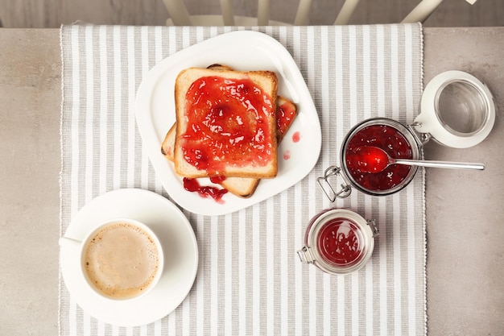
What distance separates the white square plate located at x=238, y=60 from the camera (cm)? 83.4 centimeters
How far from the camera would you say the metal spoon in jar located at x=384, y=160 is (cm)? 78.4 centimeters
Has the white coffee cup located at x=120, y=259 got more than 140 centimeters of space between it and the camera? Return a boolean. False
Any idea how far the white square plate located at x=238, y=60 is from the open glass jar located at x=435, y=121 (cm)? 22.6 centimeters
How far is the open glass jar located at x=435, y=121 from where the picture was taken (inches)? 31.3 inches
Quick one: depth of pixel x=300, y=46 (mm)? 838 millimeters
